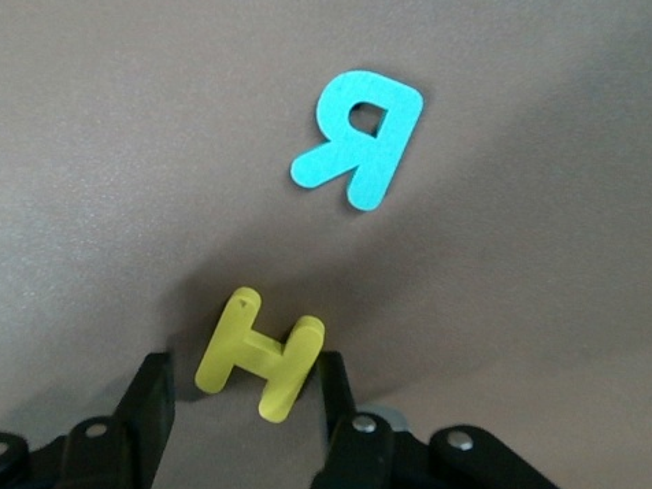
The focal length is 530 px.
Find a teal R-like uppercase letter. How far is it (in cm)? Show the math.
Pixel: (349, 149)
Edge pixels: (341, 174), (382, 76)
Size in pixels = √((382 - 341)² + (174 - 76)²) = 106 px
Real size ≈ 2.7 cm
Distance from the camera = focal length · real size / size in pixels = 530 · 2.7 / 106 = 13.5 cm
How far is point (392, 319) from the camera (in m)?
0.15
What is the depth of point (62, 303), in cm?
16.0
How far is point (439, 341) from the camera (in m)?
0.15
